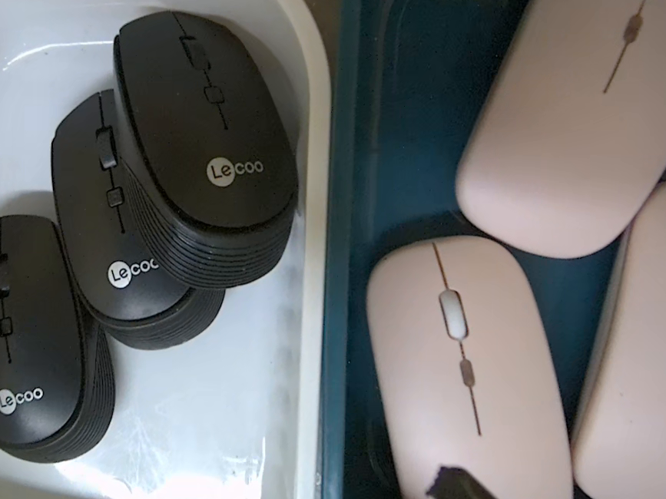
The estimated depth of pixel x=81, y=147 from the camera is 7.2 inches.
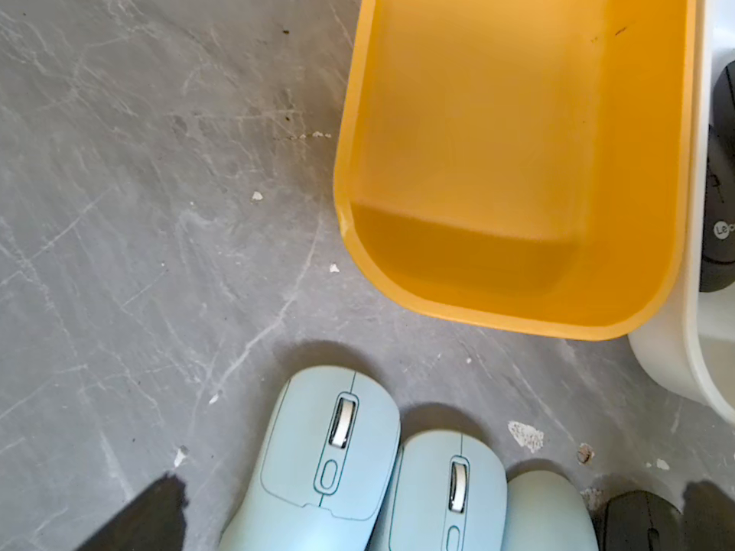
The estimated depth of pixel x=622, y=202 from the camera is 10.1 inches.
